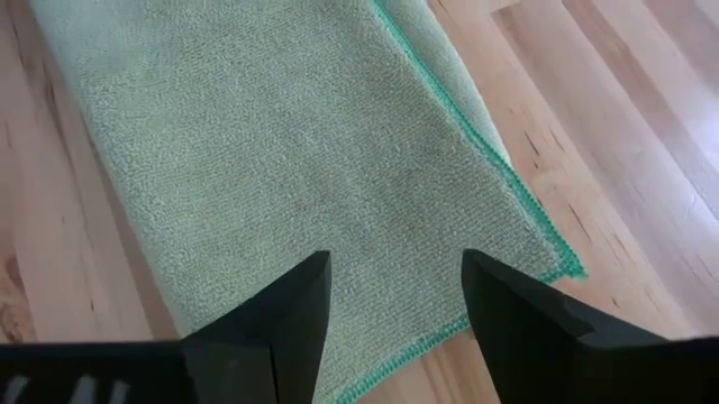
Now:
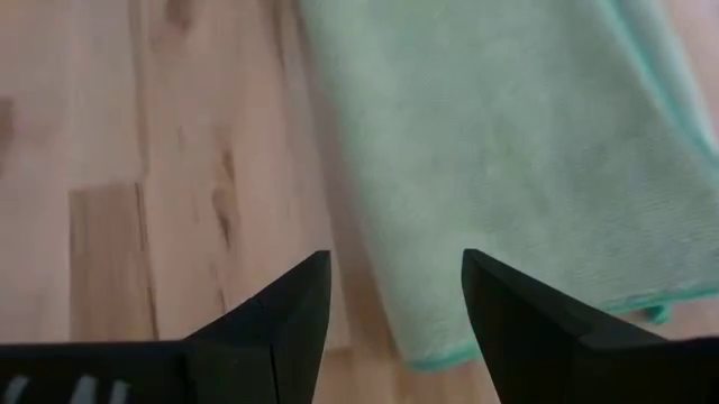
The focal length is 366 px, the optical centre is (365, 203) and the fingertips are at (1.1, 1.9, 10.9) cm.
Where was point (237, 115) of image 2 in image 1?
[18, 215]
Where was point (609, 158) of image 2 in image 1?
[416, 180]
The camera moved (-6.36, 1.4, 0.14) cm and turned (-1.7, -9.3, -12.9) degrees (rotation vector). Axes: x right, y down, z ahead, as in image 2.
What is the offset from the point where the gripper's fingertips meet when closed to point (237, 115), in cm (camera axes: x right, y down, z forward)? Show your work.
Match in image 1: (18, 215)
Lens distortion: small
Corrected for the turn = (18, 215) rotated by (1.7, 9.3, 12.9) degrees = (122, 141)
Parallax in x = 122 - 237 = -115 px
Pixels from centre = 122 - 365 = -243 px
Depth = (focal length * move right - pixels from centre * move ahead) / parallax = (366 * (-6.36) - (-243) * 0.14) / (-115) = (-2327.76 - (-34.02)) / (-115) = -2293.74 / (-115) = 19.9 cm
Right of the camera = (x - centre x) * depth / focal length = (237 - 365) * 19.9 / 366 = -7.0 cm
Down from the camera = (y - centre y) * depth / focal length = (115 - 203) * 19.9 / 366 = -4.8 cm
From the fingertips = (right, down, depth) - fingertips = (-7.0, -4.8, 19.9) - (1.1, 1.9, 10.9) = (-8.1, -6.7, 9.0) cm
Would closing now pinch that exact spot? no
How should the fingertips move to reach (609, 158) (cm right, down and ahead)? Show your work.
Match in image 1: (416, 180)
Lens distortion: small
Corrected for the turn = (416, 180) rotated by (1.7, 9.3, 12.9) degrees = (484, 187)
Parallax in x = 484 - 609 = -125 px
Pixels from centre = 484 - 365 = 119 px
Depth = (focal length * move right - pixels from centre * move ahead) / parallax = (366 * (-6.36) - 119 * 0.14) / (-125) = (-2327.76 - 16.66) / (-125) = -2344.42 / (-125) = 18.8 cm
Right of the camera ~ 12.7 cm
Down from the camera ~ -2.3 cm
From the fingertips = (right, down, depth) - fingertips = (12.7, -2.3, 18.8) - (1.1, 1.9, 10.9) = (11.6, -4.2, 7.9) cm
Would closing now pinch that exact spot? no
